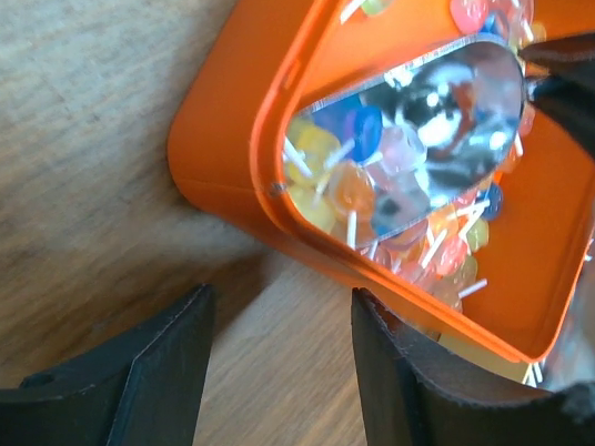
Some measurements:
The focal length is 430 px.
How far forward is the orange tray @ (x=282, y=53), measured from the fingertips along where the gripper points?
About 14 mm
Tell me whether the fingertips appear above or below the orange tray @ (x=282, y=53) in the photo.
Below
